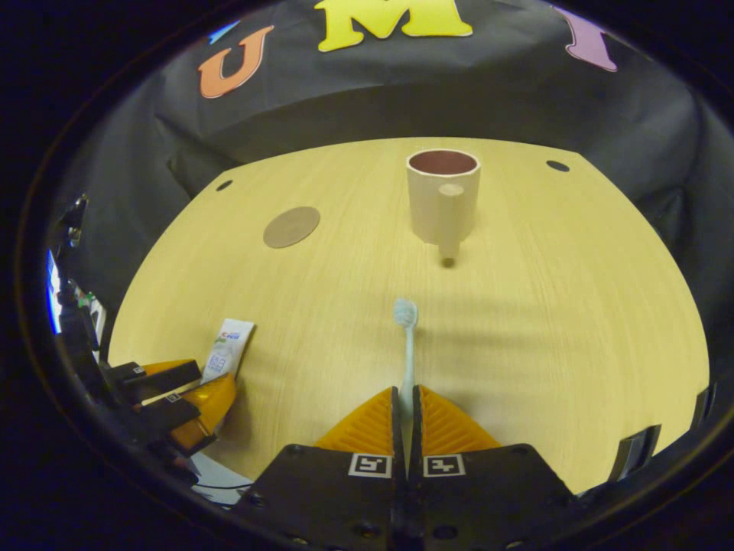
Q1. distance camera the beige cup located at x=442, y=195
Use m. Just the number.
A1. 0.184

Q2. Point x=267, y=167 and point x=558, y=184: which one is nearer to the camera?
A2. point x=558, y=184

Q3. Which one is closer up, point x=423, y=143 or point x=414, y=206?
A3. point x=414, y=206

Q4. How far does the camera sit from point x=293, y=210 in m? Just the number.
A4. 0.394

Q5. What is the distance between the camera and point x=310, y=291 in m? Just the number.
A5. 0.275

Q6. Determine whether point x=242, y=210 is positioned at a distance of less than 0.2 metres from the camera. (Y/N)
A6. N

